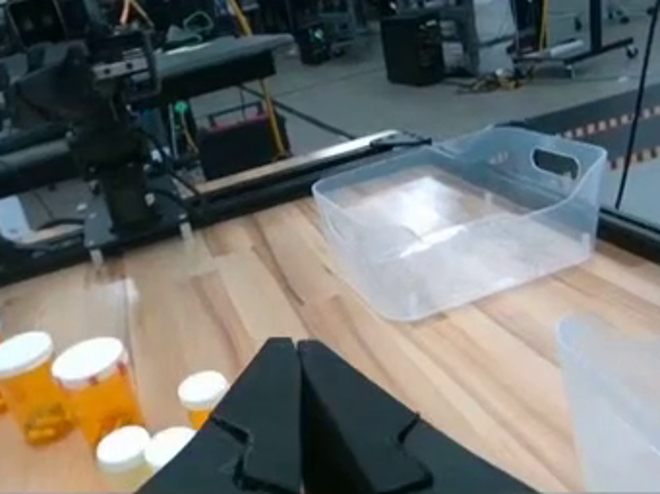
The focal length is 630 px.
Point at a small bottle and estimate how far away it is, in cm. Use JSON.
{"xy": [200, 390], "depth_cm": 33.5}
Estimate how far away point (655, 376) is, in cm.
35.1
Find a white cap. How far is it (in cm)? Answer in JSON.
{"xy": [20, 355], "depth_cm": 41.2}
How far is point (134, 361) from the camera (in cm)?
50.1
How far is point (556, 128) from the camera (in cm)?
327.4
